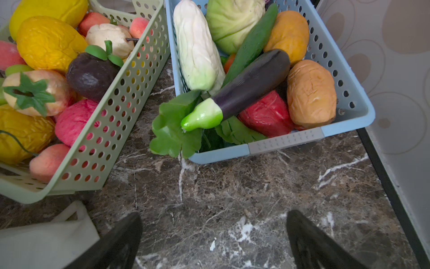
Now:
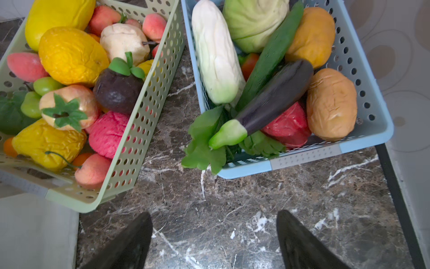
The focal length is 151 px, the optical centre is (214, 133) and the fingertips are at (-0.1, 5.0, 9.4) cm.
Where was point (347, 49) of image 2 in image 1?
[321, 45]
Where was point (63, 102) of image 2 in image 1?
[30, 82]
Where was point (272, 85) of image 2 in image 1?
[248, 69]
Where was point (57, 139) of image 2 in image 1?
[19, 126]
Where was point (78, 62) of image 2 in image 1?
[54, 47]
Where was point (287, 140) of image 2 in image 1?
[269, 132]
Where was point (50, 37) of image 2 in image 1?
[29, 22]
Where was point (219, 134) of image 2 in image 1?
[192, 114]
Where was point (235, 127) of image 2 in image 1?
[209, 105]
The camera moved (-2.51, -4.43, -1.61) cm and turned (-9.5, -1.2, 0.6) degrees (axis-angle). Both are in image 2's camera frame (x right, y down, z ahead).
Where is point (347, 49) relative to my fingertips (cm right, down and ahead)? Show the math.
Match in image 1: (321, 45)
Lens distortion: small
Without the rotation = (321, 45) rotated by (9.5, 1.2, -0.6) degrees = (339, 4)
Parallax in y = 4 − 49 = -45 px
Pixels from centre = 4 − 133 = -129 px
Depth = (focal length × move down − pixels from centre × move ahead) / parallax = (151 × (-4.43) − (-129) × (-1.61)) / (-45) = (-668.93 − 207.69) / (-45) = -876.62 / (-45) = 19.5 cm
Right of the camera ≈ 17.2 cm
Down from the camera ≈ -10.1 cm
Offset = (right, down, depth) − fingertips = (17.2, -10.1, 19.5) − (-0.1, 5.0, 9.4) = (17.3, -15.1, 10.1) cm
Would closing now pinch that exact spot? no
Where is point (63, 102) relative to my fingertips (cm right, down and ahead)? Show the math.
Match in image 1: (30, 82)
Lens distortion: small
Without the rotation = (30, 82) rotated by (9.5, 1.2, -0.6) degrees = (24, 56)
Parallax in y = 56 − 102 = -46 px
Pixels from centre = 56 − 133 = -77 px
Depth = (focal length × move down − pixels from centre × move ahead) / parallax = (151 × (-4.43) − (-77) × (-1.61)) / (-46) = (-668.93 − 123.97) / (-46) = -792.9 / (-46) = 17.2 cm
Right of the camera ≈ -17.3 cm
Down from the camera ≈ -3.3 cm
Offset = (right, down, depth) − fingertips = (-17.3, -3.3, 17.2) − (-0.1, 5.0, 9.4) = (-17.2, -8.3, 7.8) cm
Would closing now pinch that exact spot? no
